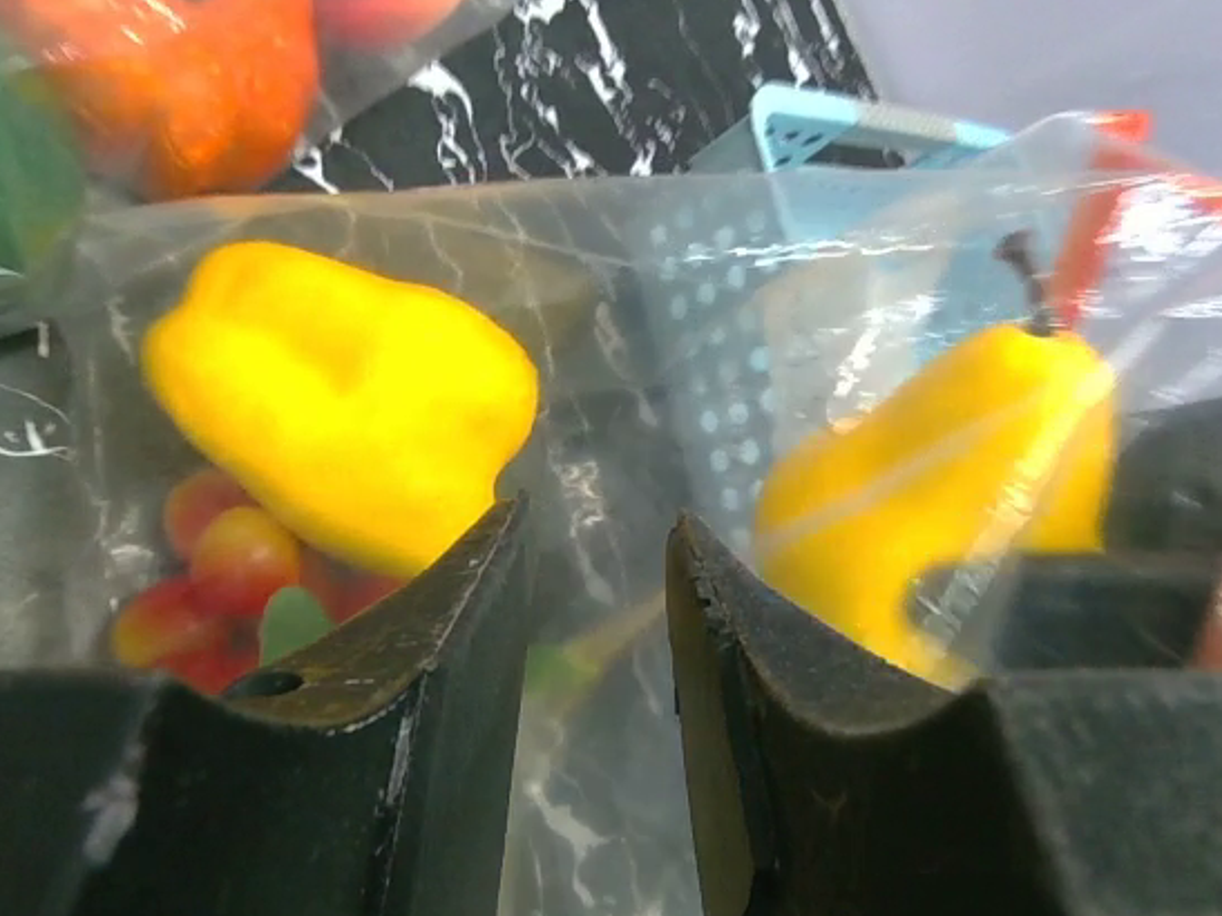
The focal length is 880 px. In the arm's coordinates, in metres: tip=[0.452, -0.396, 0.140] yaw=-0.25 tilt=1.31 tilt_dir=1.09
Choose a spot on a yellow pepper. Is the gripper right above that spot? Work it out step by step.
Yellow pepper: at (345, 398)
Going straight down, the gripper lands at: (309, 601)
Offset right in the picture ≈ -0.024 m, ignoring height (the point only appears right of the landing spot because of the viewpoint)
Offset up in the picture ≈ 0.034 m
Picture right, in the arm's axes = (cos(yaw), sin(yaw)) = (cos(-0.25), sin(-0.25)) = (0.969, -0.247)
Picture up, in the arm's axes = (-sin(yaw), cos(yaw)) = (0.247, 0.969)
Move = offset right · picture right + offset up · picture up = -0.024 · (0.969, -0.247) + 0.034 · (0.247, 0.969) = (-0.015, 0.039) m
Target = tip + move = (0.452, -0.396) + (-0.015, 0.039) = (0.437, -0.357) m
Length of the move = √((-0.015)² + 0.039²) = 0.042 m
Lined up (within 0.02 m)? 0.042 ≥ 0.02, so no
